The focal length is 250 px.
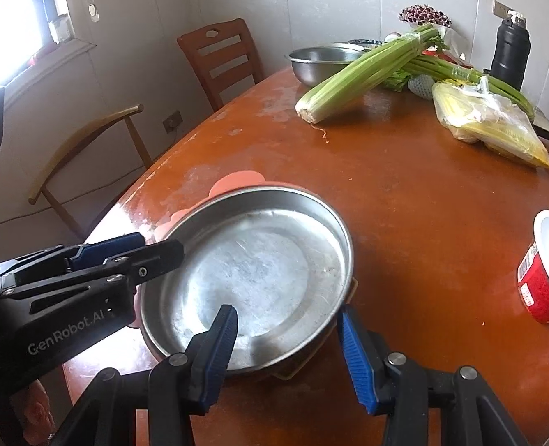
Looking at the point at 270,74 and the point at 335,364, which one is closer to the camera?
the point at 335,364

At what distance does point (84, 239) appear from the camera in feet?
2.44

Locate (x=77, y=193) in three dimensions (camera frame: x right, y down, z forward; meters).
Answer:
(-0.713, -0.125, 0.705)

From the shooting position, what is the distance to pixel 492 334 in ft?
0.41

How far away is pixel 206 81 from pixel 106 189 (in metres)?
0.56

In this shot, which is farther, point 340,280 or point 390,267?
point 390,267

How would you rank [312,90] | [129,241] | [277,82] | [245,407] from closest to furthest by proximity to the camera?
[245,407] < [129,241] < [312,90] < [277,82]

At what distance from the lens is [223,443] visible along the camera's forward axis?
0.11 meters

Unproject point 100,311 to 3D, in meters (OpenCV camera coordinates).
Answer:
(-0.064, 0.030, 0.072)

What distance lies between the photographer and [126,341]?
6.40 inches

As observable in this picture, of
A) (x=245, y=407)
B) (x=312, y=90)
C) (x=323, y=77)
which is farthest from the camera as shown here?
(x=323, y=77)

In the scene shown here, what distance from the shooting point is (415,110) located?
0.35 m

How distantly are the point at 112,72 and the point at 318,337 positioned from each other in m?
1.08

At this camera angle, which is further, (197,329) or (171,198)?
(171,198)

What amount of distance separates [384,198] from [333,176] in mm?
56

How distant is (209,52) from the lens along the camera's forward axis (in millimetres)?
883

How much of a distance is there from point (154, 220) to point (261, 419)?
0.21 m

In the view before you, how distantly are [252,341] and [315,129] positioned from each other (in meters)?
0.28

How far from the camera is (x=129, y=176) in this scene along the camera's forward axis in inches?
35.66

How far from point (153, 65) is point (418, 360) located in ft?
4.08

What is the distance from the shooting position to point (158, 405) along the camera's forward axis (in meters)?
0.05

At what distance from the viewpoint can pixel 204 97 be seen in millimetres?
1195

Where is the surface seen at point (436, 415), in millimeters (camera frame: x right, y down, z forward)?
(103, 120, 100)
